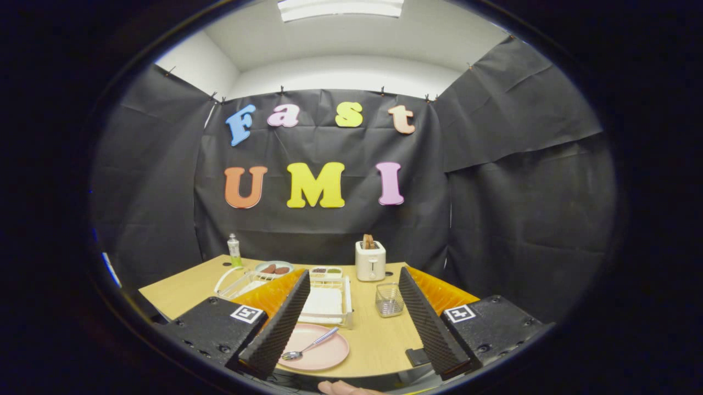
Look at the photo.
(1) How far is the spot at pixel column 332, row 210 from where the picture was taken?
[A] 3.24m
[B] 1.83m
[C] 0.59m
[D] 1.04m
Solution: D
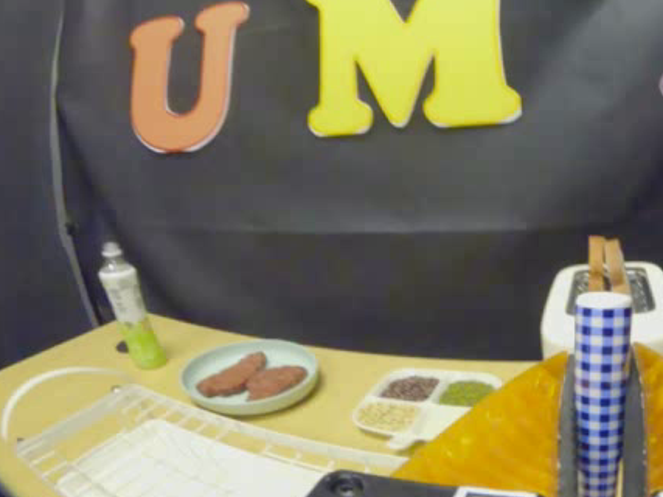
(2) How far is the spot at pixel column 531, row 354 from where the picture was taken?
[A] 0.73m
[B] 0.19m
[C] 0.46m
[D] 0.30m
Solution: A
